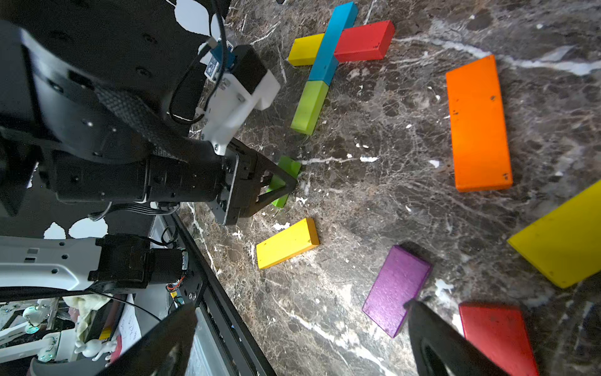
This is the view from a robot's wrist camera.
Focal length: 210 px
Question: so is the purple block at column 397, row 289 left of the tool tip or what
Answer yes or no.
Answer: No

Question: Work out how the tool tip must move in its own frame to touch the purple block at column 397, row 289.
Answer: Right: 7.5 centimeters, down: 4.6 centimeters, forward: 5.2 centimeters.

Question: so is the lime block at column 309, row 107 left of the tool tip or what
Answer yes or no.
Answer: No

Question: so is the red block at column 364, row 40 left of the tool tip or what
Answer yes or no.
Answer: No

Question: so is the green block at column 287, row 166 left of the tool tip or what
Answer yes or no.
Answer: Yes

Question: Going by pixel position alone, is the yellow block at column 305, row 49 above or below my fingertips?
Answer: Above.

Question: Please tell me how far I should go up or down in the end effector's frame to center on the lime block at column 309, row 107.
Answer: Up: 5.9 centimeters.

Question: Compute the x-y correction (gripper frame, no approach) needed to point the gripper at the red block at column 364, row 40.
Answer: Right: 6.9 centimeters, up: 12.3 centimeters.

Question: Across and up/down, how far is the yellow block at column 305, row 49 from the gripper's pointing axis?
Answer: Right: 0.8 centimeters, up: 12.4 centimeters.

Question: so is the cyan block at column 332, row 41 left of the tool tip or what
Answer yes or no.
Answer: No

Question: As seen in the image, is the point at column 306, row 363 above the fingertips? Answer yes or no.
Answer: No.

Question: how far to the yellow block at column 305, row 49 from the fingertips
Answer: About 30.7 centimeters.

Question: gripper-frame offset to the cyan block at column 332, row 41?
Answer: Right: 4.0 centimeters, up: 12.8 centimeters, forward: 24.7 centimeters.

